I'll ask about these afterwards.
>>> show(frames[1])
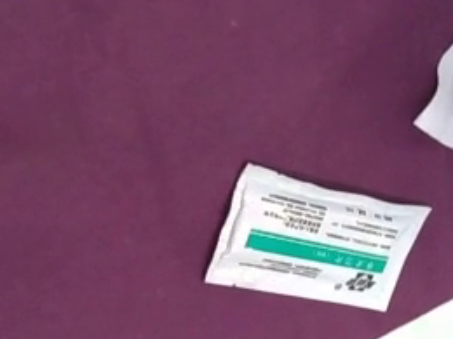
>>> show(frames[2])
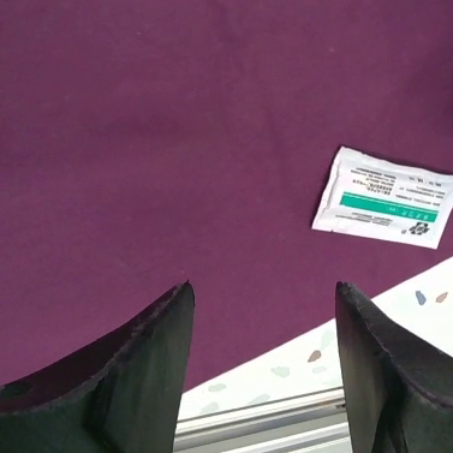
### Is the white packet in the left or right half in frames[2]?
Right

